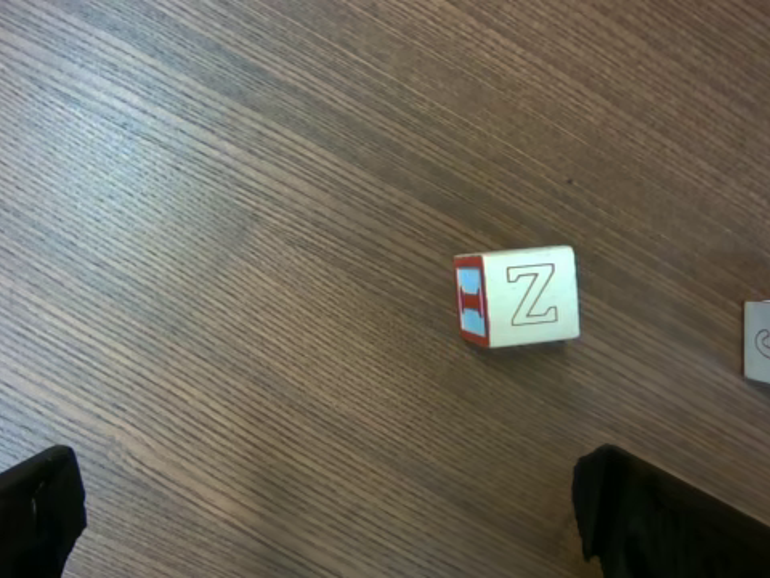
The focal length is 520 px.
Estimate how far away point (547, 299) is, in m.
0.16
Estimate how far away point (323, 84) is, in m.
0.19
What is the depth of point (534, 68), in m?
0.19
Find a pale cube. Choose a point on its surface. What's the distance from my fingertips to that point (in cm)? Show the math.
Where the fingertips would meet: at (334, 475), depth ≈ 9.5 cm
Pale cube: at (517, 283), depth ≈ 16.3 cm
Ahead = object depth − fingertip depth = 16.3 − 9.5 = 6.8 cm
Right of the fingertips ≈ 5.7 cm
Down from the fingertips ≈ -3.6 cm
Total distance = √(ahead² + right² + down²) = √(6.8² + 5.7² + (-3.6)²) = 9.6 cm
